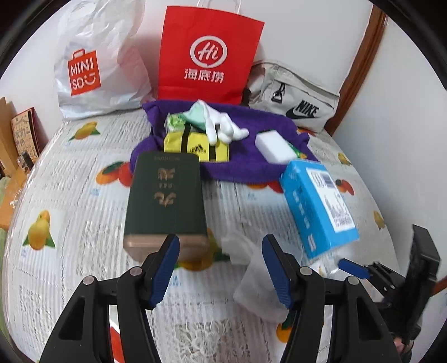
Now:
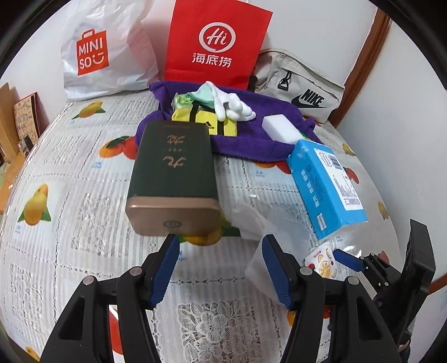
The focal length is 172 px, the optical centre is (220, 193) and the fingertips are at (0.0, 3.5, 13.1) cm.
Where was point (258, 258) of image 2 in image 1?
[248, 279]
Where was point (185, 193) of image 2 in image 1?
[175, 230]
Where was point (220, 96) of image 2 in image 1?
[212, 117]
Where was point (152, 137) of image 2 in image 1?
[143, 171]
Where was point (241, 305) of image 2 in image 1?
[232, 323]
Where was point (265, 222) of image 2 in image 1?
[254, 248]
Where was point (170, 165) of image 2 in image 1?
[161, 204]
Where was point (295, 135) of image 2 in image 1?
[288, 153]
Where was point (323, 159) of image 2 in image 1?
[315, 179]
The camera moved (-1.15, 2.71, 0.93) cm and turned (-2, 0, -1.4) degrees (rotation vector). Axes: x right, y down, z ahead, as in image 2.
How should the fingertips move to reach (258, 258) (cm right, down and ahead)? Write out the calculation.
Match in image 1: (248, 279)
Lens distortion: too large to triangulate
Estimated depth ≈ 16.8 cm
Right of the camera ≈ 4.0 cm
Down from the camera ≈ 6.7 cm
From the fingertips = (right, down, depth) - fingertips = (4.0, 6.7, 16.8) - (0.0, 3.5, 13.1) = (4.0, 3.2, 3.7) cm
Is that point where the fingertips would close? no
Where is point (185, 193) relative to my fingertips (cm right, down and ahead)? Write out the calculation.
Match in image 1: (175, 230)
Lens distortion: small
Corrected for the turn = (175, 230) rotated by (2, 0, 1.4) degrees = (174, 223)
Disparity in y = 223 - 193 = 30 px
Pixels from centre = 223 - 193 = 30 px
Depth = (focal length × move down - pixels from centre × move ahead) / disparity = (172 × 2.71 - 30 × 0.93) / 30 = (466.12 - 27.9) / 30 = 438.22 / 30 = 14.6 cm
Right of the camera ≈ -3.1 cm
Down from the camera ≈ -0.1 cm
From the fingertips = (right, down, depth) - fingertips = (-3.1, -0.1, 14.6) - (0.0, 3.5, 13.1) = (-3.1, -3.6, 1.5) cm
Is that point where the fingertips would close? no
